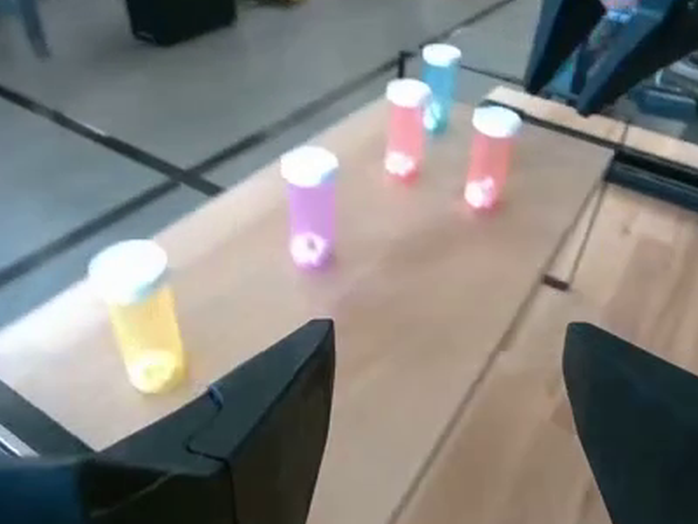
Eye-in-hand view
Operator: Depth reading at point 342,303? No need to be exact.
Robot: Roughly 30 centimetres
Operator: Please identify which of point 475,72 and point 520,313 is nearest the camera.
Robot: Point 520,313
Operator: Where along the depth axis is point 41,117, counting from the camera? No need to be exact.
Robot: Roughly 256 centimetres
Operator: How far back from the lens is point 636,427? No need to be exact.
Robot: Roughly 8 centimetres
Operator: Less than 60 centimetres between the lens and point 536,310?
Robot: Yes
